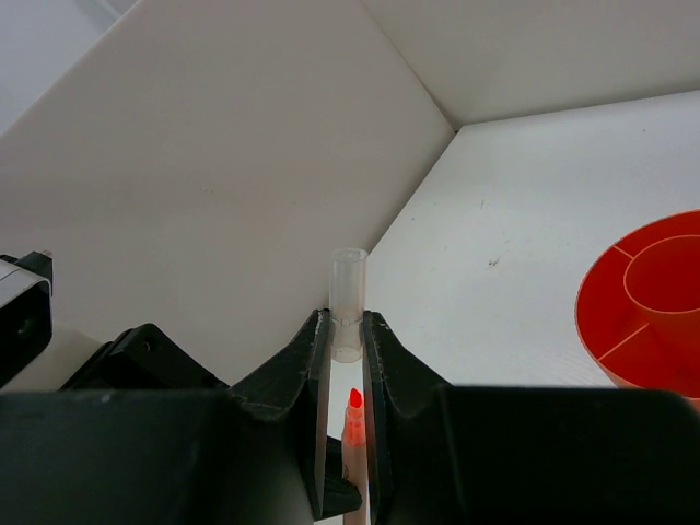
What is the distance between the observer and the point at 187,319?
692 mm

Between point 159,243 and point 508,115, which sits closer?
point 159,243

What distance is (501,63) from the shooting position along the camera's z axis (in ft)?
2.188

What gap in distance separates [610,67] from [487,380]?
438 millimetres

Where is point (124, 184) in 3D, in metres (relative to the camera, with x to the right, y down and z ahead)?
(-0.319, -0.110, 0.615)

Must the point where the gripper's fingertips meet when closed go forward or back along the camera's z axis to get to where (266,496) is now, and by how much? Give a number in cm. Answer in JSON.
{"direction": "back", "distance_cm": 9.5}

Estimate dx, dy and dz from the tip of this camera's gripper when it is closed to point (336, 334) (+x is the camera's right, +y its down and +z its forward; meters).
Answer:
(-0.004, 0.005, 0.003)

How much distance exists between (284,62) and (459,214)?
37.5 cm

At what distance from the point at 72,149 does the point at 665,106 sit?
0.769m

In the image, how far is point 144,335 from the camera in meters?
0.199

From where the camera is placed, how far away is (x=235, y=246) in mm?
709

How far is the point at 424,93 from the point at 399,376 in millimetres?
836

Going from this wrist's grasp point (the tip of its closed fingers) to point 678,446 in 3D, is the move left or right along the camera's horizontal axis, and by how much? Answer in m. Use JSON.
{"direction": "right", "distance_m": 0.024}

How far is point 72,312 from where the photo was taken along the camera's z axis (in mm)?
610

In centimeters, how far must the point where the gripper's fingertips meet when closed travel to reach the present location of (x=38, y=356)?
13.4

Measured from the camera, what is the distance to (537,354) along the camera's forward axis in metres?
0.442

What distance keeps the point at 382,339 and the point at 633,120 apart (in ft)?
1.971

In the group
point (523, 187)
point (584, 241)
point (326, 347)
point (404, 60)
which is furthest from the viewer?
point (404, 60)

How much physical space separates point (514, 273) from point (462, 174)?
283 millimetres

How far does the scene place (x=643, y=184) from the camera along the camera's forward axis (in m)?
0.479

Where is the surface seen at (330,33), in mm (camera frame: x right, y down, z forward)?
(-26, -384, 723)

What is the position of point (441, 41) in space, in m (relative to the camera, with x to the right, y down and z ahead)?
(0.157, -0.362, 0.705)

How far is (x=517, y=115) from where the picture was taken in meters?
0.741

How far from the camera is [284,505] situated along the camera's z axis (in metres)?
0.063

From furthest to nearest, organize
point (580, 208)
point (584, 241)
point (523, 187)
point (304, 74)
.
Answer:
point (304, 74), point (523, 187), point (580, 208), point (584, 241)

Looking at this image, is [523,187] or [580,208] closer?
[580,208]
